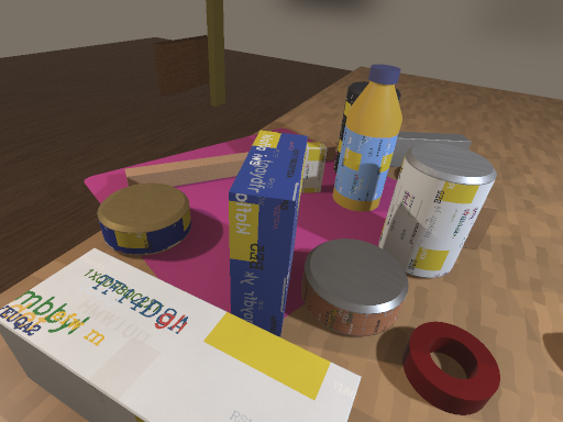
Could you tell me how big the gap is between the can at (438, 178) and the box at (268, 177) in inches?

About 3 inches

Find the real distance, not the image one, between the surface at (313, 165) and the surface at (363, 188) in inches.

About 3 inches

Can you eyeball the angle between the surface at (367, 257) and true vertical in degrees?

About 90 degrees

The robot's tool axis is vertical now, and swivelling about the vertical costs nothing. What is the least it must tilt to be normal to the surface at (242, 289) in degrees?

About 90 degrees

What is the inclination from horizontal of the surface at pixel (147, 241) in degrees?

About 90 degrees

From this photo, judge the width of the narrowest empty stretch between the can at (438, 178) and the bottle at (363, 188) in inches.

About 2 inches

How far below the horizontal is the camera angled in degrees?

About 34 degrees

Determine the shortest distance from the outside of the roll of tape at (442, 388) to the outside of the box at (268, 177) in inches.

About 4 inches

